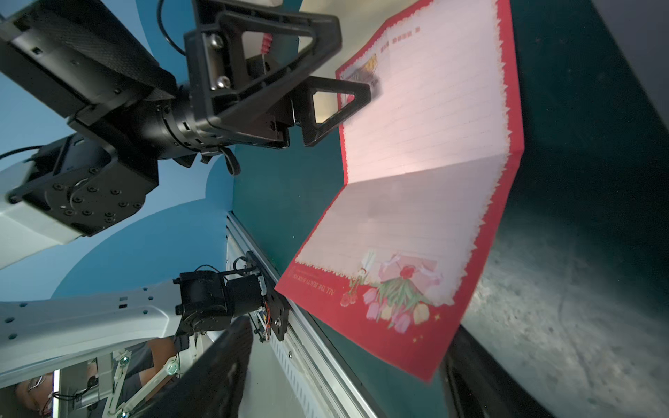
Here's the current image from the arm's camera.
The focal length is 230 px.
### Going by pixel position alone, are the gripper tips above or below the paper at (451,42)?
The gripper tips appear below the paper at (451,42) in the frame.

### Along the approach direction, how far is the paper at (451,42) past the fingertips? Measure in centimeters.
Around 13.5 centimeters to go.

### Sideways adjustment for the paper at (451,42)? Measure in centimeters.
It comes to 8.2 centimeters right.

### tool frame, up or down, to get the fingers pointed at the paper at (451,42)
It's up in the gripper's frame.

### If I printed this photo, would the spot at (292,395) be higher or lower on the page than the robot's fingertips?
The spot at (292,395) is lower in the photo.

